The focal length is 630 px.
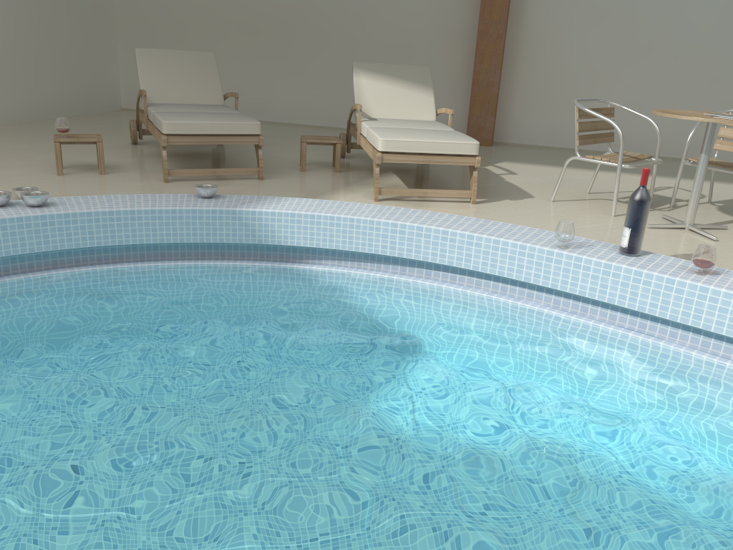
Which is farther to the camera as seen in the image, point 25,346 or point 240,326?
point 240,326

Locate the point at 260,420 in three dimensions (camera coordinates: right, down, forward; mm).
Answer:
(-371, 508, 2213)

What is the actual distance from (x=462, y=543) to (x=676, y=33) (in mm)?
6743

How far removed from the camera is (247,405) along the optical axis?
2301mm

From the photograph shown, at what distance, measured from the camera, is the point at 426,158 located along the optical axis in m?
4.30

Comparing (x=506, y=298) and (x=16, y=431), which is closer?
(x=16, y=431)

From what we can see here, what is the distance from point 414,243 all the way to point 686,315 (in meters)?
1.41

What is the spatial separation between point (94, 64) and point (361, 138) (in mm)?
4743

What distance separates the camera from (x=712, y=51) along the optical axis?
6731 mm

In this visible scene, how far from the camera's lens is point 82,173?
15.2 feet

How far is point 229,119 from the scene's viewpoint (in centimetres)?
464

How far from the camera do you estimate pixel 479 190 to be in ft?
16.1

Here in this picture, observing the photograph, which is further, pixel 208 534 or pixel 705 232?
pixel 705 232

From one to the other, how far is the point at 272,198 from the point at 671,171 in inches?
173

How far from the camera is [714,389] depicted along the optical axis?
8.60ft

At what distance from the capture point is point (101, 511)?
175cm

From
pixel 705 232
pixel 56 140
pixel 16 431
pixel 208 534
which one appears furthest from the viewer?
pixel 56 140

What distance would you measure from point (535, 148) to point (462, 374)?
17.4 feet

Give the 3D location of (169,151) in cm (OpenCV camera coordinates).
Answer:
(-178, -112, 574)

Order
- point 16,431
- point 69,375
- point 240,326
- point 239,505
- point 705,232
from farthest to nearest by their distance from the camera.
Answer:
1. point 705,232
2. point 240,326
3. point 69,375
4. point 16,431
5. point 239,505

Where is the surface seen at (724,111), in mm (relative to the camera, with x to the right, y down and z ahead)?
(2634, -1205, 4676)

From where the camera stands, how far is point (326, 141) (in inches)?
203

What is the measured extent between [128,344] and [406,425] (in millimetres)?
1260
